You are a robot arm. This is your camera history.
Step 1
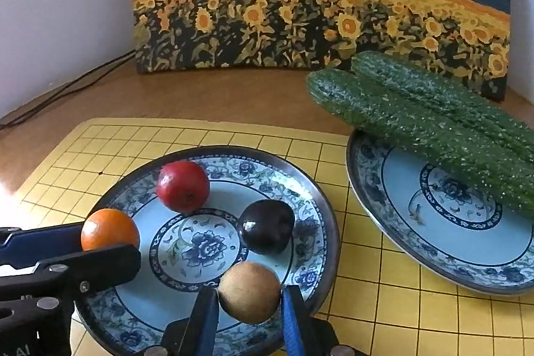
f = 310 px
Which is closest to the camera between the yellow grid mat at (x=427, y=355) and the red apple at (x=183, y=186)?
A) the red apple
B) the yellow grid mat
B)
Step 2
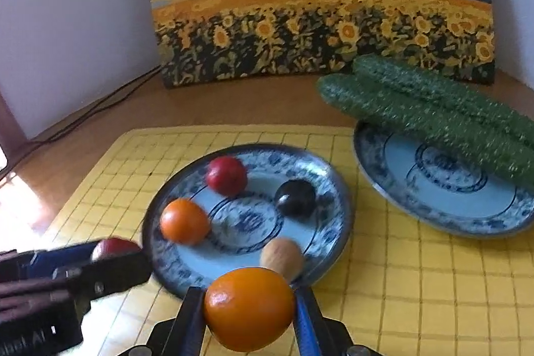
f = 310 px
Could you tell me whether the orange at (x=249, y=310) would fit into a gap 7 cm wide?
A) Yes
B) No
A)
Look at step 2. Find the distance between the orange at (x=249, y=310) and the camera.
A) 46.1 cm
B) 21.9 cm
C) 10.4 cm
C)
